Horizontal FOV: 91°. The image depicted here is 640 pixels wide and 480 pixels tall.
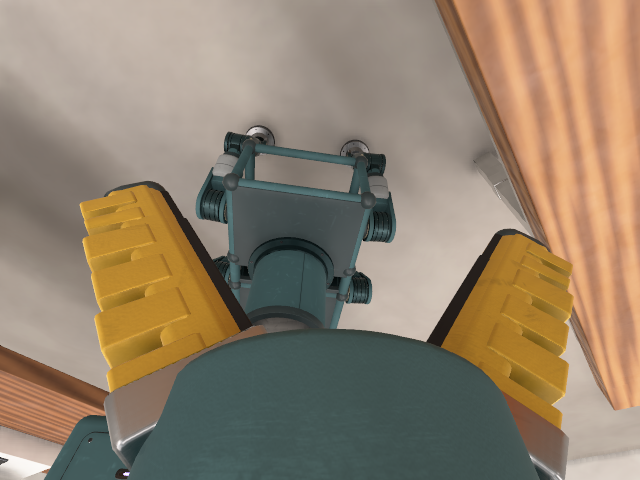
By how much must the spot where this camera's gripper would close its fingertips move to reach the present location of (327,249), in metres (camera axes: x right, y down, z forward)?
(0.012, 0.021, 0.565)

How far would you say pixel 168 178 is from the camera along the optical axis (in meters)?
1.143

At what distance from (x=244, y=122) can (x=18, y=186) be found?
923 millimetres

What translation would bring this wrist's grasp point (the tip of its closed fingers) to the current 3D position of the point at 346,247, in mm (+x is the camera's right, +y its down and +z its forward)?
(53, 16, 560)

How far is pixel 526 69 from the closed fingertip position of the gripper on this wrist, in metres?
0.221

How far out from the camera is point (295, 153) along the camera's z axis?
2.402ft

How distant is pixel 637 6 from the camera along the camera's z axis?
20.5 centimetres

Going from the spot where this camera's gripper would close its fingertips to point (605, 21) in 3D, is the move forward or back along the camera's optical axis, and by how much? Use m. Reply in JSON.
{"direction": "forward", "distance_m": 0.092}

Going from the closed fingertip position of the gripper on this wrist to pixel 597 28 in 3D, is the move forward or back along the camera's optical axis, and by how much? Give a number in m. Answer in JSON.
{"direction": "forward", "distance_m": 0.094}

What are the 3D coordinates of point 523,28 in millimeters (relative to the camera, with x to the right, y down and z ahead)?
(138, -144, 214)

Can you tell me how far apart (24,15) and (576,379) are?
300.1 centimetres

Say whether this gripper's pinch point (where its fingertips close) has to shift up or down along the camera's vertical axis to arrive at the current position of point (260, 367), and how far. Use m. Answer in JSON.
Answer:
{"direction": "down", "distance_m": 0.018}

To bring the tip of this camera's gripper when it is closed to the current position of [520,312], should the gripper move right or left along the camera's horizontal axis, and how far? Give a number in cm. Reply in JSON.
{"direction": "right", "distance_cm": 4.5}

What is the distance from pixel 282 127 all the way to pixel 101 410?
2.918ft

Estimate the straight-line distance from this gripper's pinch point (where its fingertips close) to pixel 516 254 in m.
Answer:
0.061

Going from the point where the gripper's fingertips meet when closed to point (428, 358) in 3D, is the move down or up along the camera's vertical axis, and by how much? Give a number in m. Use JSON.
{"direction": "down", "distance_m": 0.017}

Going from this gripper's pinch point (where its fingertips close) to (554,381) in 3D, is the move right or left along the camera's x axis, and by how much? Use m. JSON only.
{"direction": "right", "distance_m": 0.044}

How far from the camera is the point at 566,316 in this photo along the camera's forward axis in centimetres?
8.0

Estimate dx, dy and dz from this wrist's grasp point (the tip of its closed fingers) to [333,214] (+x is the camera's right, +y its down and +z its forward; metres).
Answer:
(0.023, -0.051, 0.508)

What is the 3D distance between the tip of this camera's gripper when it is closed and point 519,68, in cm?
21.8
